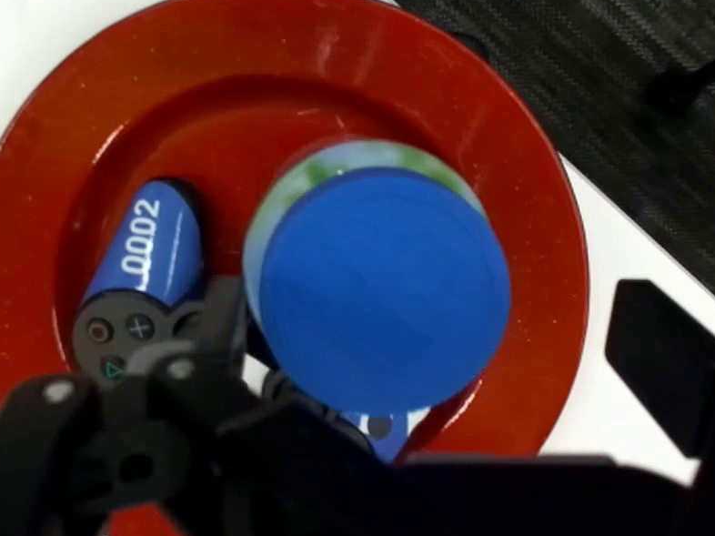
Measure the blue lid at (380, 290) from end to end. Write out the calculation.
Physical size ≈ 5.8 cm
Endpoints: (261, 304), (507, 277)
Size in the image = √((507 − 261)² + (304 − 277)²) = 247 px
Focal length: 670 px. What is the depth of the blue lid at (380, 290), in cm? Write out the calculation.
Distance from the camera = focal length × physical size / size in the image = 670 × 5.8 / 247 = 15.7 cm
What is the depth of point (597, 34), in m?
1.02
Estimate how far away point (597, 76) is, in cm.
102.7
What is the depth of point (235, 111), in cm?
28.1
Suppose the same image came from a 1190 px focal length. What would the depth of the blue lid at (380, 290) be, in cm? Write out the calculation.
Distance from the camera = focal length × physical size / size in the image = 1190 × 5.8 / 247 = 27.9 cm
